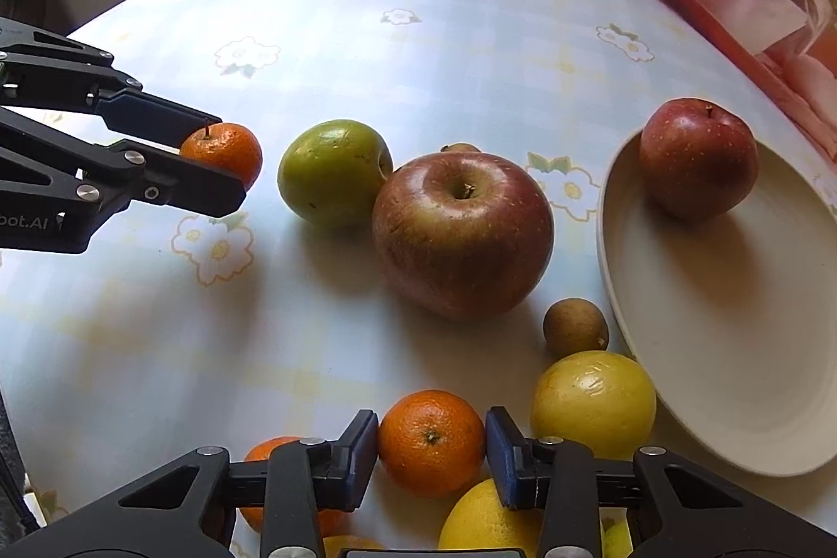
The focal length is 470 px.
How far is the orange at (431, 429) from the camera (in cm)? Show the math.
True span: about 3.3 cm
Edges: (431, 390), (431, 497)
Span in pixels = 497 - 390 = 107 px
Depth = focal length * true span / span in pixels = 470 * 3.3 / 107 = 14.5 cm
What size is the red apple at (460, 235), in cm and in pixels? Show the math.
True span: about 6.3 cm
Edges: (372, 235), (553, 235)
Span in pixels = 553 - 372 = 181 px
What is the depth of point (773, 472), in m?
0.151
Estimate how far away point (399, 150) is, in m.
0.225
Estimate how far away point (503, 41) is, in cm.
26.5
